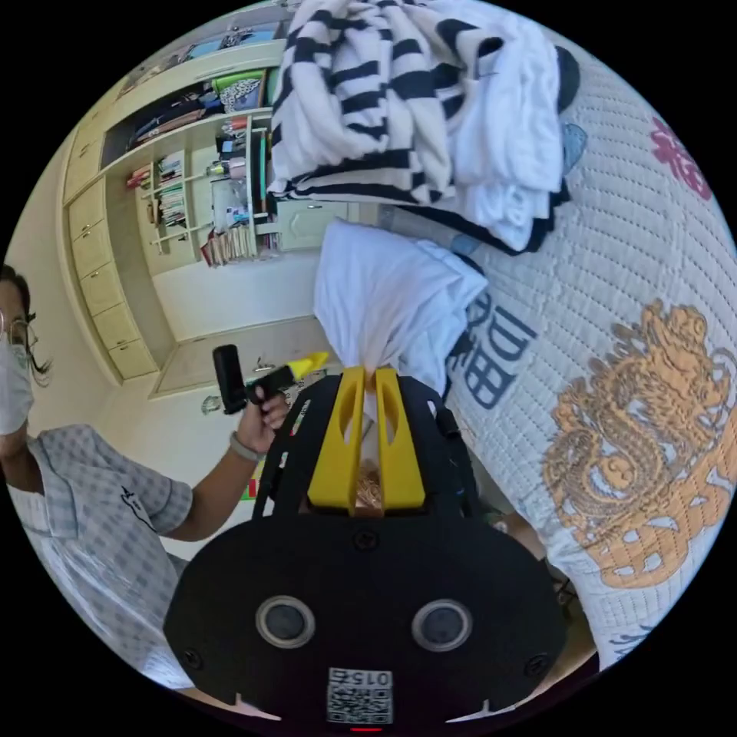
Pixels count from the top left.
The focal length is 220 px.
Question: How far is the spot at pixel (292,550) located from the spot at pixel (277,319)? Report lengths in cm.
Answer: approx. 268.3 cm

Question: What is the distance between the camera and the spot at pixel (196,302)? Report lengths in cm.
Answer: approx. 185.2 cm

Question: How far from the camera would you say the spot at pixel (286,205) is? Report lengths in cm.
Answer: approx. 128.2 cm

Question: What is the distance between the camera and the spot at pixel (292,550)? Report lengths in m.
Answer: approx. 0.041 m

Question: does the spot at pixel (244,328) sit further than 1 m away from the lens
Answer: yes

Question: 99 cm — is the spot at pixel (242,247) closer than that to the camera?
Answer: no

